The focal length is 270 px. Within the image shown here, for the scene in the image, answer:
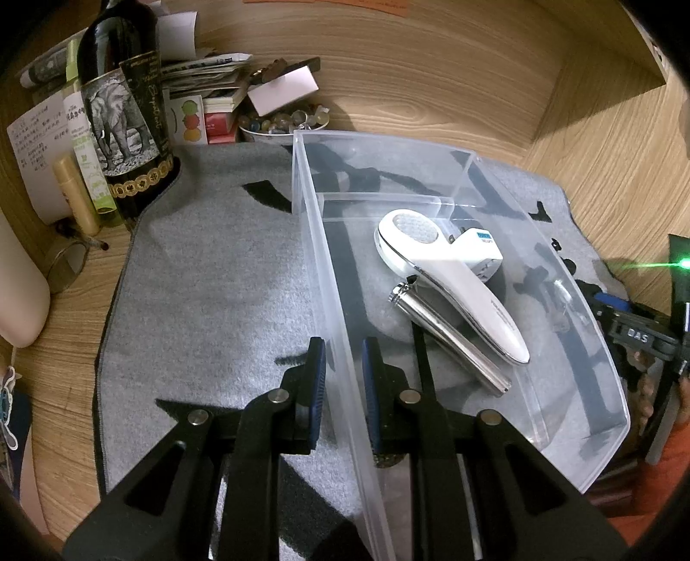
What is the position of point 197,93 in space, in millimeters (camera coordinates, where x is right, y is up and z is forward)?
(-136, 170, 172)

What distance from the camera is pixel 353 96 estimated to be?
302 mm

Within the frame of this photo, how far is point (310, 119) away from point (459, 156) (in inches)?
6.45

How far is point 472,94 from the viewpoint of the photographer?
1.007 feet

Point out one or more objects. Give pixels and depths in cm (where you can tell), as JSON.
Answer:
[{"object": "clear plastic bin", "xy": [594, 439]}, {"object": "grey mat", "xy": [207, 276], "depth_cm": 17.0}, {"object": "cream cylinder", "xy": [17, 284]}, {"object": "white adapter", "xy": [481, 250], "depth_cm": 17.4}, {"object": "silver metal cylinder", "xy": [448, 337], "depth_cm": 15.1}, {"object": "dark bottle", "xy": [125, 116]}]

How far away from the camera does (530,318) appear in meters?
0.190

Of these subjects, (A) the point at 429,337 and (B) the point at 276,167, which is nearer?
(A) the point at 429,337

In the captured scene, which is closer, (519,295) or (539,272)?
(539,272)

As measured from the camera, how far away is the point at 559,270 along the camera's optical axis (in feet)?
0.438

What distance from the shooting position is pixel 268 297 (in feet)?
0.549

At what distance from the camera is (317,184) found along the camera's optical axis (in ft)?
0.646

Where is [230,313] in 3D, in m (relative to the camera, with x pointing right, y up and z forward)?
(-0.073, -0.022, 0.156)

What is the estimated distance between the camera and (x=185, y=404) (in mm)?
116

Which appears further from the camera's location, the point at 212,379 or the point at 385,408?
the point at 212,379

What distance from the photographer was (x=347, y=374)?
78 millimetres

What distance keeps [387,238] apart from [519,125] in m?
0.428

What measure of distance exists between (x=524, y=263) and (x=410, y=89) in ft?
0.975

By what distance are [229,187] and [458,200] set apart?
0.714 ft
